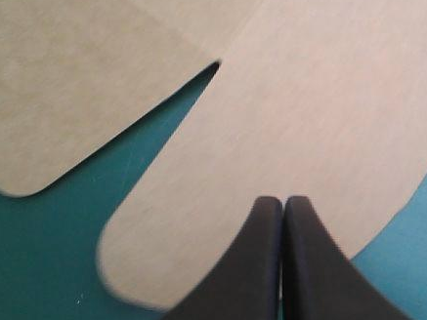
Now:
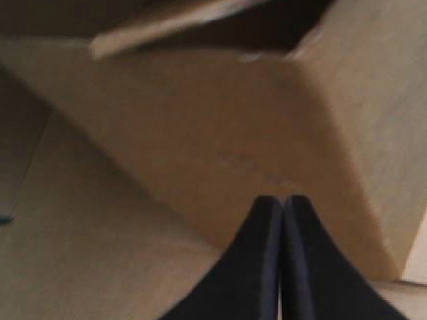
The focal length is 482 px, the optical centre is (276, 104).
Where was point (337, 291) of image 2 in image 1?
on the gripper
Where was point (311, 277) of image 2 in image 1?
on the gripper
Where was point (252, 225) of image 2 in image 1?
on the gripper
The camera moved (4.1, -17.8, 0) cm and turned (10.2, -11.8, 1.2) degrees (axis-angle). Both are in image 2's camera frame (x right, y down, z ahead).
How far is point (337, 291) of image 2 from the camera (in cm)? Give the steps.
In image 1: it moves with the camera, so can't triangulate
Depth ≈ 7.8 cm
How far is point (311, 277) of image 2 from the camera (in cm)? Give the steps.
In image 1: it moves with the camera, so can't triangulate
Depth ≈ 8.2 cm
